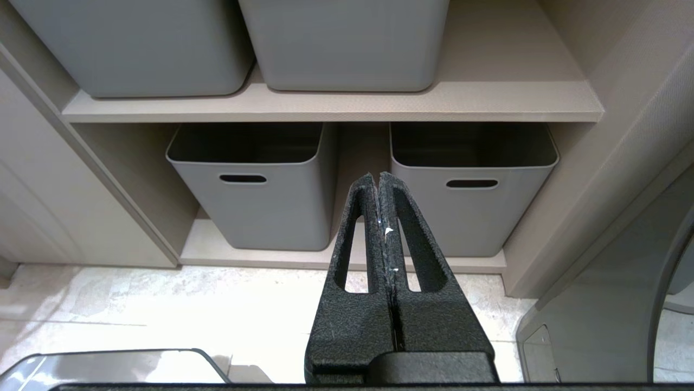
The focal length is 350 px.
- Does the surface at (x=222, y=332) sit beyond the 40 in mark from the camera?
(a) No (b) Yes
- a
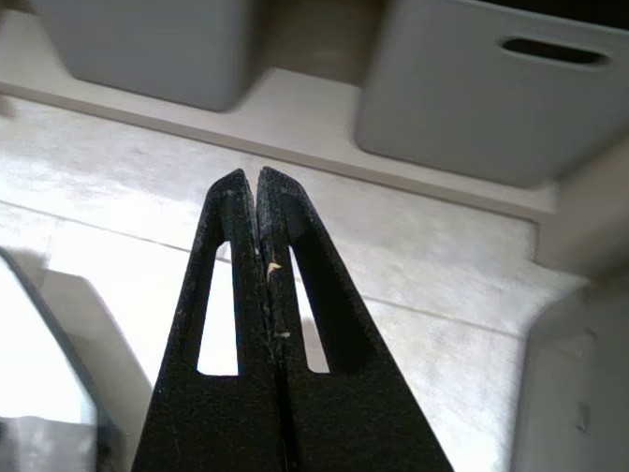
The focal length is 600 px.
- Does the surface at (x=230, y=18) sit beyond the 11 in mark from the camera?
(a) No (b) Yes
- b
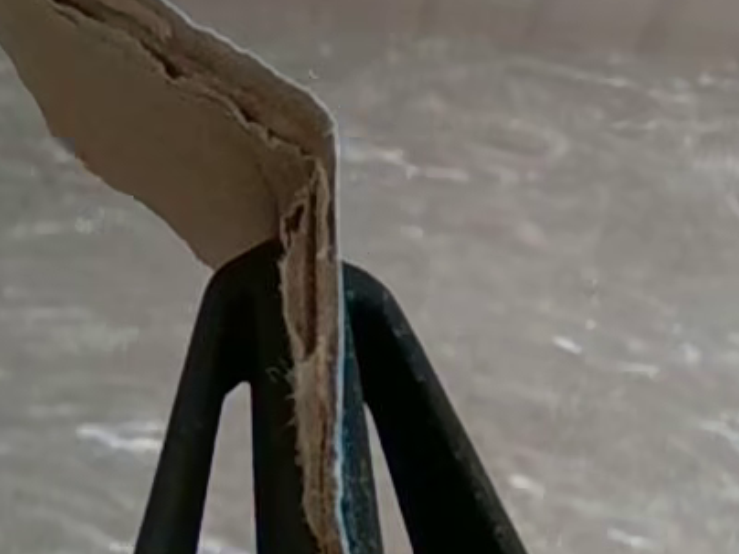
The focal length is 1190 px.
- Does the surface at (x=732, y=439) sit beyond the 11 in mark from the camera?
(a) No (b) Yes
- b
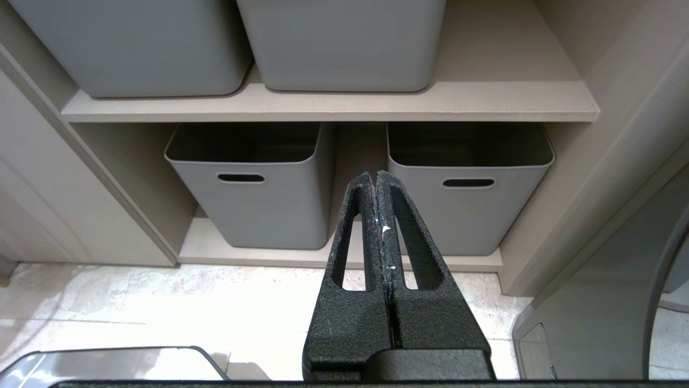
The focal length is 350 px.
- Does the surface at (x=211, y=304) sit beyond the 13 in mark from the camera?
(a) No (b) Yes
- b
